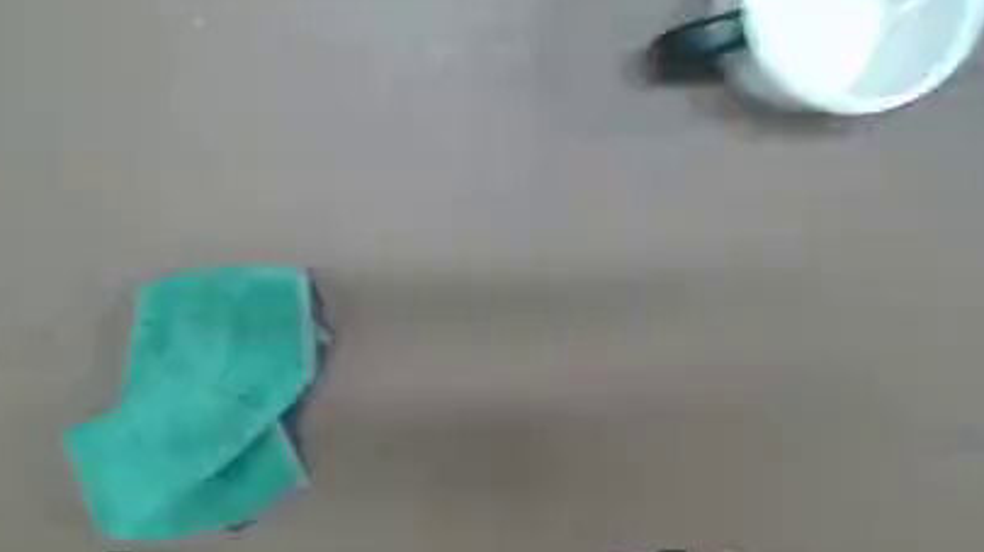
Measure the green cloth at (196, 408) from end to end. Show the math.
True size ≈ 12.8 cm
Endpoints: (176, 277), (214, 527)
Apparent size = √((214 − 176)² + (527 − 277)²) = 253 px
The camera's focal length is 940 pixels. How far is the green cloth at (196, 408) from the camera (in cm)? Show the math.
Depth = focal length × true size / apparent size = 940 × 12.8 / 253 = 47.6 cm
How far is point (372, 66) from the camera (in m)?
0.462
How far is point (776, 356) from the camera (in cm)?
48.0
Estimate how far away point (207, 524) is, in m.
0.475
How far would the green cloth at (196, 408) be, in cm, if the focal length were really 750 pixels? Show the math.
Depth = focal length × true size / apparent size = 750 × 12.8 / 253 = 37.9 cm
